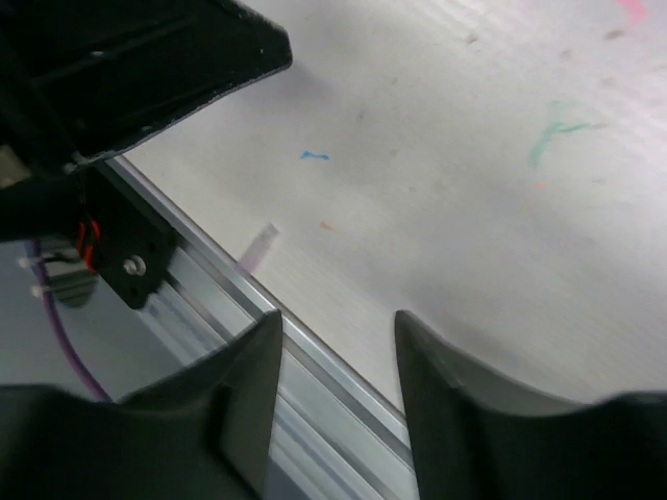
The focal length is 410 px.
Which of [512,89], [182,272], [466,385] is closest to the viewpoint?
[466,385]

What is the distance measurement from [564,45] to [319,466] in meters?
0.24

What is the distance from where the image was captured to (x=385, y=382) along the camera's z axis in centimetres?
21.7

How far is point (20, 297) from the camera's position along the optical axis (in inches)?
14.47

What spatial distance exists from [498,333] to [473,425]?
0.13m

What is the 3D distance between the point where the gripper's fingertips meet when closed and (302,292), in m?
0.08

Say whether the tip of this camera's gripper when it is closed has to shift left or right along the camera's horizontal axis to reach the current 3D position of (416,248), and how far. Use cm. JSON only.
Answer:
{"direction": "right", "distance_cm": 3.7}

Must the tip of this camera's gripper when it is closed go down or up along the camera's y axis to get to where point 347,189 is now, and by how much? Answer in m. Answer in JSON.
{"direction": "up", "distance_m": 0.052}

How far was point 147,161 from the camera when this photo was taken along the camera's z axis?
0.27 m

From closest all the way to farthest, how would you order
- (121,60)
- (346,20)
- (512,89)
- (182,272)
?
(121,60), (512,89), (346,20), (182,272)

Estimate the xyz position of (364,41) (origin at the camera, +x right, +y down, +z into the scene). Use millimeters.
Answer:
(10, -99, 187)

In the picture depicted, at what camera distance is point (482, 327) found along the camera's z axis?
187 mm

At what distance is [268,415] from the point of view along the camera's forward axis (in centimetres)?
12.1

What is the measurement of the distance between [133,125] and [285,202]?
10.9 cm

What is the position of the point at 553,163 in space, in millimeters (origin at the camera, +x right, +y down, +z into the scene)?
(84, -37, 162)

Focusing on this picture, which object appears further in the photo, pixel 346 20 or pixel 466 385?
pixel 346 20

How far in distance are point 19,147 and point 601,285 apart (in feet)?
0.65

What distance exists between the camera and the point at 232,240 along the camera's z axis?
247 mm

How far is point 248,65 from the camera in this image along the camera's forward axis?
0.440ft

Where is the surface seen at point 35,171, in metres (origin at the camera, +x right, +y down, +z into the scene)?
(-0.078, -0.022, 0.103)

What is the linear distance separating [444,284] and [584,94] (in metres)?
0.10

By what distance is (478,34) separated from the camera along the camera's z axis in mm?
165

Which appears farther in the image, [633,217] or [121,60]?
[633,217]

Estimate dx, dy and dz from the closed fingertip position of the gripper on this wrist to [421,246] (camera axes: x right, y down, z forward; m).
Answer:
(0.039, -0.023, 0.044)

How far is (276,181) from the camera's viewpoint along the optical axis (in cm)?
22.4

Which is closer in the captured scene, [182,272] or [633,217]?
[633,217]

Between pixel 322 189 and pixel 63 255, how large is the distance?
24.5 cm
